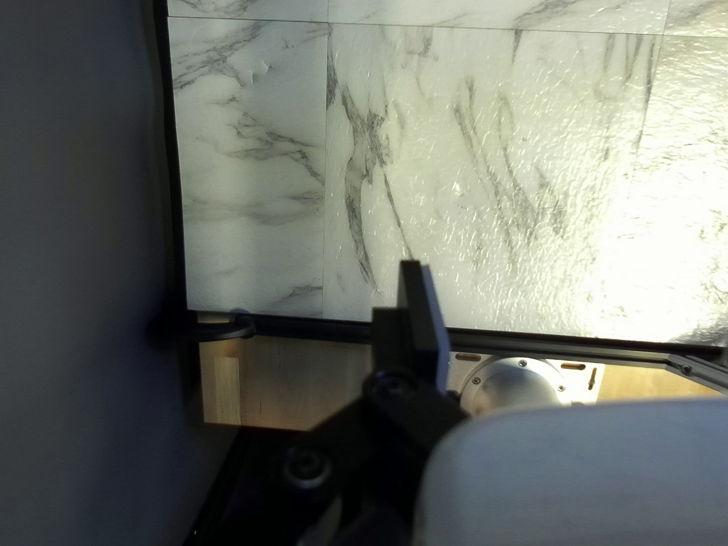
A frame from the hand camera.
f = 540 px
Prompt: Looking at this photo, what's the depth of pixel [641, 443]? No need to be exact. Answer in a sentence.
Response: From the viewpoint of this photo, pixel [641, 443] is 7 cm away.

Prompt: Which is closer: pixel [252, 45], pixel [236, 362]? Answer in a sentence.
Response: Between pixel [252, 45] and pixel [236, 362], the one closer to the camera is pixel [252, 45].

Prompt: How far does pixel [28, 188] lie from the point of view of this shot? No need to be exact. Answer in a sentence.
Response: The depth of pixel [28, 188] is 39 cm.

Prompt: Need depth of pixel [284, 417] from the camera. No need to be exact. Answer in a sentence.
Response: In camera coordinates, pixel [284, 417] has a depth of 68 cm.

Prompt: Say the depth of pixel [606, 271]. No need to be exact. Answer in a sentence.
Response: Pixel [606, 271] has a depth from the camera of 58 cm.

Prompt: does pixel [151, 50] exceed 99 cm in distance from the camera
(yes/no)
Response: No.

